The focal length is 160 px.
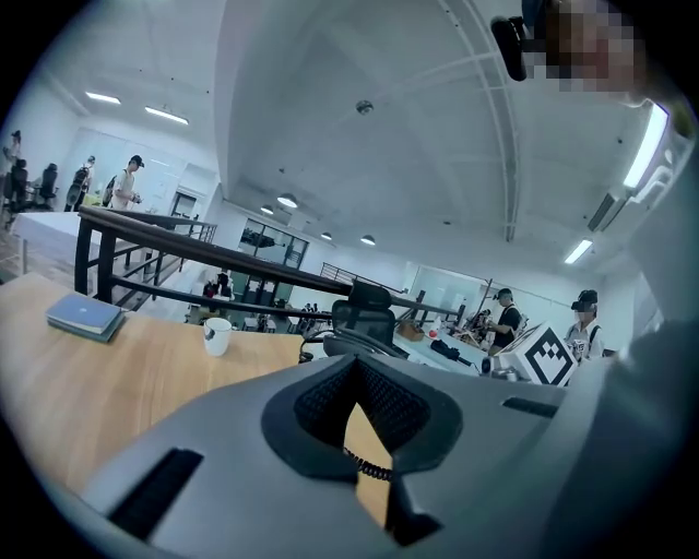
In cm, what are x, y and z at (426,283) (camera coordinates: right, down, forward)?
(275.0, 23.8, 576.6)

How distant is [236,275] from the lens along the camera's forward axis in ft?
18.468

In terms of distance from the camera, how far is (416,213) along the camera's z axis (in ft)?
14.925

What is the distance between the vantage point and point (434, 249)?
200.02 inches

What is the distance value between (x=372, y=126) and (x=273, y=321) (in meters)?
5.672

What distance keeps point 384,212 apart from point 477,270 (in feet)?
11.274

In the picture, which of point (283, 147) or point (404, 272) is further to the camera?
point (404, 272)

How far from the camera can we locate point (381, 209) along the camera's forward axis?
4907 mm

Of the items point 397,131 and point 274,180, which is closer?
point 397,131

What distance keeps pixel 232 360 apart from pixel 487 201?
4.590 m

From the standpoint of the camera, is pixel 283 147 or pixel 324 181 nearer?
pixel 283 147

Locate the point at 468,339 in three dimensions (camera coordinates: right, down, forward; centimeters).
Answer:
(176.0, 94.3, 211.7)

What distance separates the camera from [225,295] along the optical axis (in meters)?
5.266

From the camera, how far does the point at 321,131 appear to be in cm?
241.8

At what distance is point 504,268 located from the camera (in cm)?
387.6

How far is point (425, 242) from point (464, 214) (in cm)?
166.1

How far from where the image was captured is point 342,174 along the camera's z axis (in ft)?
12.007

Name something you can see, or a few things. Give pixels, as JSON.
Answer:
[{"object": "cord", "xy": [371, 467]}]
